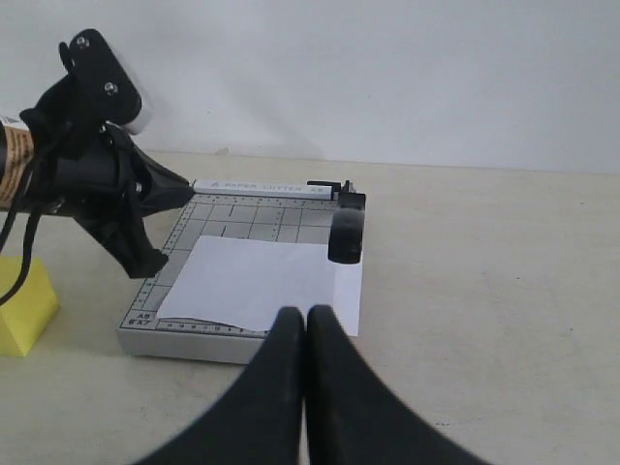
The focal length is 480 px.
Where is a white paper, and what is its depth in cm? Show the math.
Pixel: (263, 281)
Edge pixels: (175, 281), (360, 294)
Span in pixels = √((360 - 175)² + (294 - 281)²) = 185 px
Real span ≈ 17.2 cm
Depth = focal length × real span / span in pixels = 480 × 17.2 / 185 = 44.6 cm
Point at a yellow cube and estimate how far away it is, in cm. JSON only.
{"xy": [24, 305], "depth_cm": 41.9}
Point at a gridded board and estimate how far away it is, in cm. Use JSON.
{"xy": [253, 223], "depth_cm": 51.9}
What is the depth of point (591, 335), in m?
0.437
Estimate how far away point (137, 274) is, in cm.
33.2
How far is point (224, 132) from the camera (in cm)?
70.1
